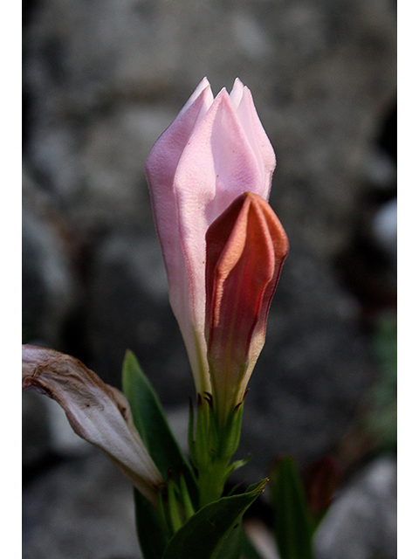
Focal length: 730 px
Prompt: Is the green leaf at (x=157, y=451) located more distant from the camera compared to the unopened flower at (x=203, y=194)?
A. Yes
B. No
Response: A. Yes

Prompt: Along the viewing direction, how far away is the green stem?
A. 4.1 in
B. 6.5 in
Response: A. 4.1 in

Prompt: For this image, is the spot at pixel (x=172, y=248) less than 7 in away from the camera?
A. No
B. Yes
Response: B. Yes

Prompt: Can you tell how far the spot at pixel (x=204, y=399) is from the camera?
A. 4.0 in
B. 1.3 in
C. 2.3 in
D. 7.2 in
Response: A. 4.0 in

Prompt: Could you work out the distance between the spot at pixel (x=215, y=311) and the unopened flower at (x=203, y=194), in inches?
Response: 0.6 in

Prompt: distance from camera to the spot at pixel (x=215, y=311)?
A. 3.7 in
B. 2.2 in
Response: A. 3.7 in

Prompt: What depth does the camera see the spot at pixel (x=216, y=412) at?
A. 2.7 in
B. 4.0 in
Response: B. 4.0 in

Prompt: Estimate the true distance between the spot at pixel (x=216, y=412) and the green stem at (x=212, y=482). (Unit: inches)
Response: 0.4 in

